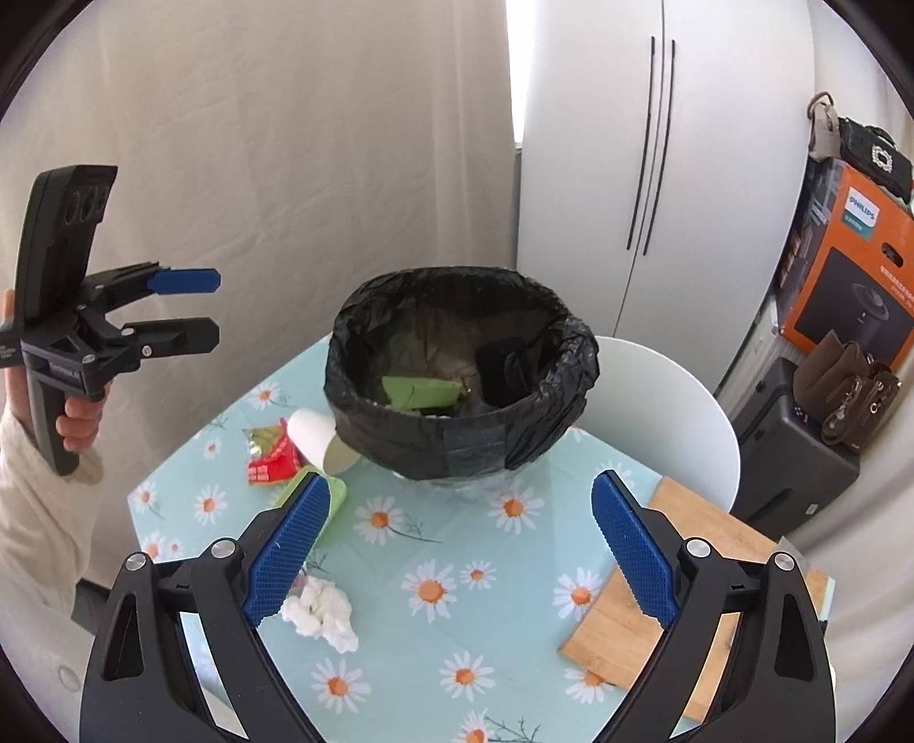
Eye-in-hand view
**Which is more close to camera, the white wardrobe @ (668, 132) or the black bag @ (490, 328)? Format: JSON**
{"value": "black bag"}

